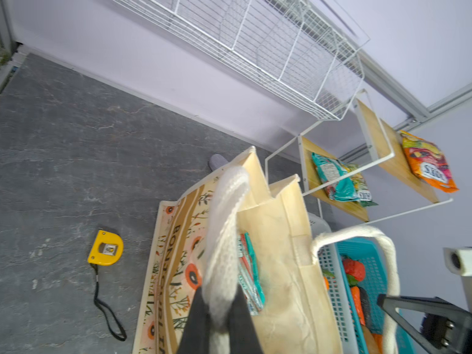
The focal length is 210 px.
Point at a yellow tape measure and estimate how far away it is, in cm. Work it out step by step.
Location: (107, 248)
Edge pixels: (93, 244), (120, 255)
Size in the image = sqrt((120 - 93)^2 + (255 - 244)^2) = 29 px
Real size ≈ 5.4 cm
Distance from the camera = focal length * real size / size in the image = 210 * 5.4 / 29 = 39.1 cm
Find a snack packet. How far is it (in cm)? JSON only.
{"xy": [425, 158], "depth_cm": 53.1}
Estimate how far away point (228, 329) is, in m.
0.069
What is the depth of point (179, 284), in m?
0.274
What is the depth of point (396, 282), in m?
0.283
